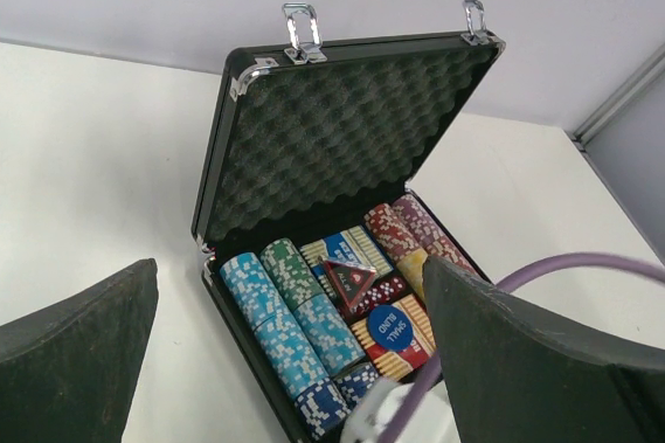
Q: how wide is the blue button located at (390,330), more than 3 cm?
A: Yes.
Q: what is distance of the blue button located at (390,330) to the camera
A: 17.6 in.
